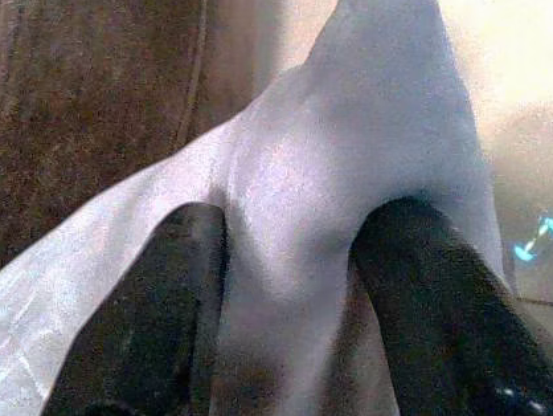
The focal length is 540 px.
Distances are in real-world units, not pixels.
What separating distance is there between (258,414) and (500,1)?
463 millimetres

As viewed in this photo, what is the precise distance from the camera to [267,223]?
8.8 centimetres

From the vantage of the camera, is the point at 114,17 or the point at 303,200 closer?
the point at 303,200

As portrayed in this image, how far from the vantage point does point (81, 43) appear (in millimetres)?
186

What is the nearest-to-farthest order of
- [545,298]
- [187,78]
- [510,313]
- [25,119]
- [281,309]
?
1. [510,313]
2. [281,309]
3. [25,119]
4. [187,78]
5. [545,298]

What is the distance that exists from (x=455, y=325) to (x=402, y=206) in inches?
0.98

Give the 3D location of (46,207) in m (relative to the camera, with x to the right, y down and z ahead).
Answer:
(-0.079, 0.000, 0.183)

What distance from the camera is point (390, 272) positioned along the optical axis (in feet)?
0.261

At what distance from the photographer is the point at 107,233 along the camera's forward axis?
0.423 ft

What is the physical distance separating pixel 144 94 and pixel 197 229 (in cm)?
15.8

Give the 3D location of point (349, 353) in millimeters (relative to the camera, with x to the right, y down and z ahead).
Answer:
(13, 26, 98)

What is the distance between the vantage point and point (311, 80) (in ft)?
0.287

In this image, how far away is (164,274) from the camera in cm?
7.3

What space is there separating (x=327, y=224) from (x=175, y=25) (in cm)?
19.6

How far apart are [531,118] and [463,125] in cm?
41.5

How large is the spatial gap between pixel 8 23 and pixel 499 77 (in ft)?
1.344

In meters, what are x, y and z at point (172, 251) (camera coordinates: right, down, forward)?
(-0.015, 0.006, 0.079)

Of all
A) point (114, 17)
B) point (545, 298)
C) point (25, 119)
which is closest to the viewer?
point (25, 119)

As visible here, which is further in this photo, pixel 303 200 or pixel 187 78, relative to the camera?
pixel 187 78

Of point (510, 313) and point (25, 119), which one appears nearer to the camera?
point (510, 313)

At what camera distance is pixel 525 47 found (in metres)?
0.455

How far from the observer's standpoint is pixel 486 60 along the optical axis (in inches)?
18.28

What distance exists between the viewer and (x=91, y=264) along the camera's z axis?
123 millimetres
